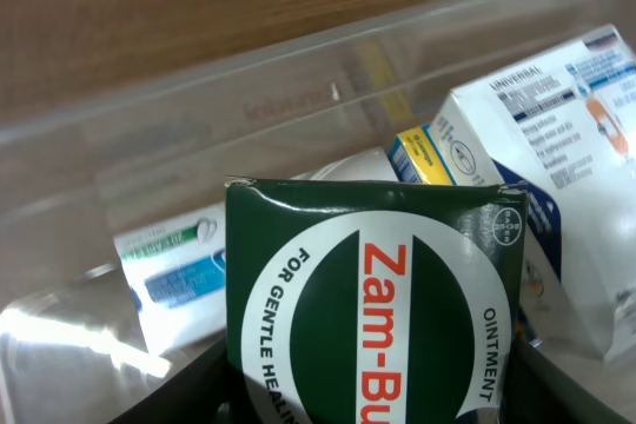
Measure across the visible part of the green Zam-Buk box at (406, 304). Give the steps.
True size ≈ 5.5 cm
Endpoints: (227, 300), (516, 307)
Size in pixels = √((516 − 227)² + (307 − 300)²) = 289 px
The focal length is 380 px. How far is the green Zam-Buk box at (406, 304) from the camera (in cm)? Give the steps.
Depth = focal length × true size ÷ size in pixels = 380 × 5.5 ÷ 289 = 7.2 cm
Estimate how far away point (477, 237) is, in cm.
7.1
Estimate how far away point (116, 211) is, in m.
0.18
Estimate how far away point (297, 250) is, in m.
0.07
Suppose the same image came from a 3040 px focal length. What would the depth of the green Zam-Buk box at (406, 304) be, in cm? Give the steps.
Depth = focal length × true size ÷ size in pixels = 3040 × 5.5 ÷ 289 = 57.9 cm
